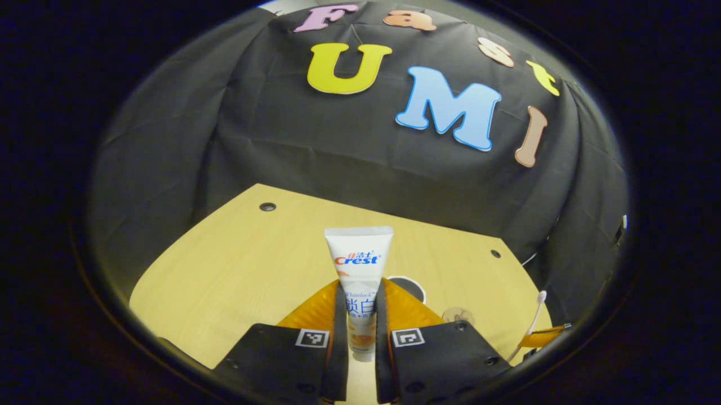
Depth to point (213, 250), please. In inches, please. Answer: Roughly 12.4 inches.
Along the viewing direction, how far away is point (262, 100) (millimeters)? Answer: The camera is 559 millimeters from point (262, 100).
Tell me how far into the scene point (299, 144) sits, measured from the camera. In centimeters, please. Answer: 64.3 centimeters, roughly.
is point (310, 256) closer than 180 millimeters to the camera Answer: No.
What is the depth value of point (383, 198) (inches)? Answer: It's about 27.7 inches away.
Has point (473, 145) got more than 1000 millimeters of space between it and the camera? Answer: No.
